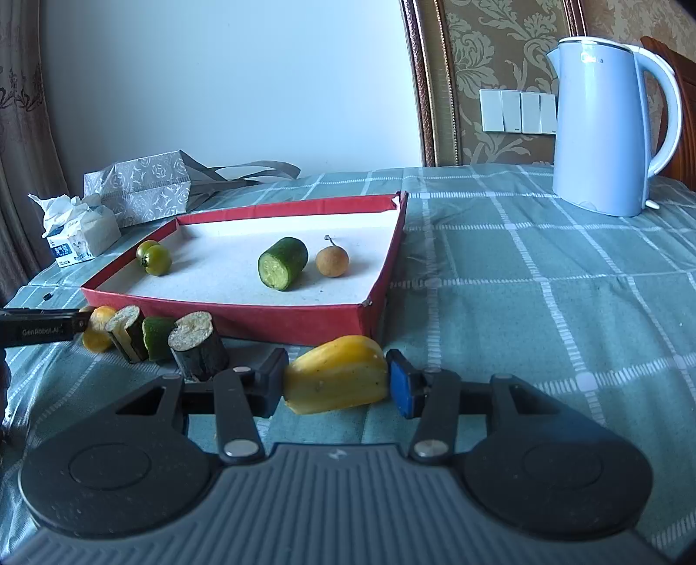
Of the spot at (100, 178) and the spot at (357, 523), the one farther from the camera is the spot at (100, 178).
The z-distance from the camera to the spot at (145, 108) is 0.725 m.
The distance separating the spot at (145, 108) and the spot at (100, 178) is roughly 0.364 m.
Seen from the camera, the spot at (560, 274) lies at a depth of 0.219 m.
In the depth comparison of the spot at (482, 429) and the spot at (225, 221), the closer one is the spot at (482, 429).
From the viewpoint of this photo, the spot at (446, 24) is 0.455 m away.
